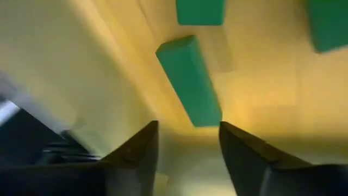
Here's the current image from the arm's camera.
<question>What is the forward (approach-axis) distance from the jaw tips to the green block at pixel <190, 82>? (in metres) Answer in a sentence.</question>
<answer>Measured along the approach axis, the fingertips are short of the green block at pixel <190, 82> by 0.024 m.</answer>
